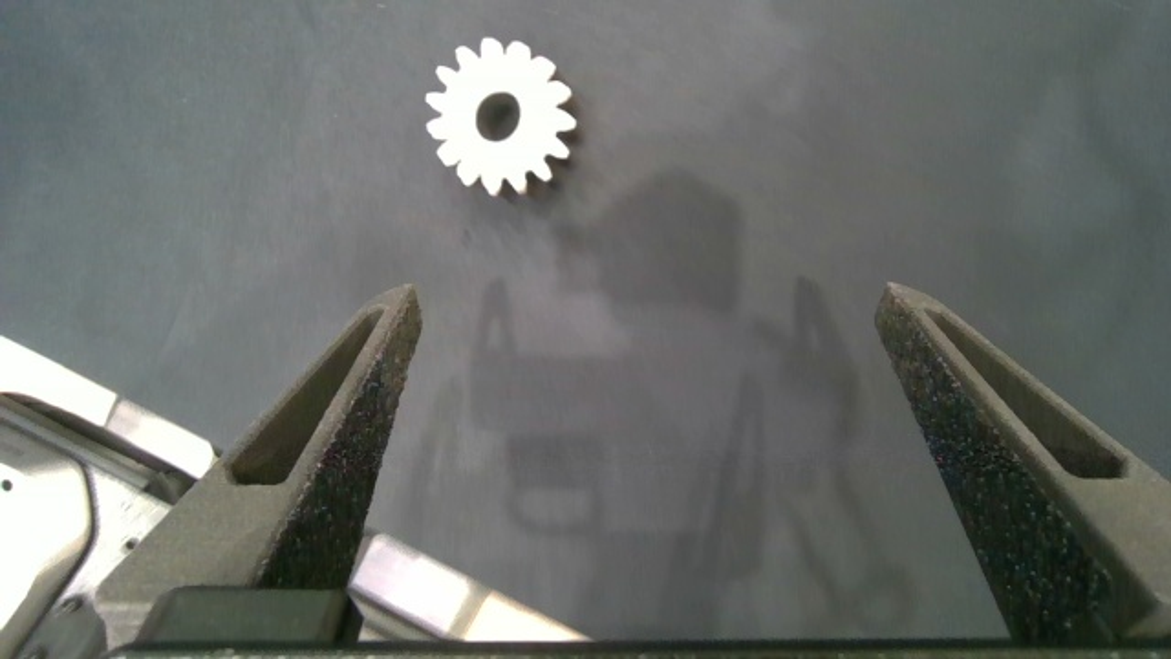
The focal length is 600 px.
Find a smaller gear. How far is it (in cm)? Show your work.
Position in the image: (500, 118)
Edge pixels: (452, 165), (551, 65)
Size in pixels = √((551 - 452)² + (165 - 65)²) = 141 px
Actual size ≈ 4.0 cm
Distance = focal length · actual size / size in pixels = 600 · 4.0 / 141 = 17.0 cm
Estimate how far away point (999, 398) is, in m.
0.090
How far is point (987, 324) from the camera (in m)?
0.190
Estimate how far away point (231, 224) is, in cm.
20.9
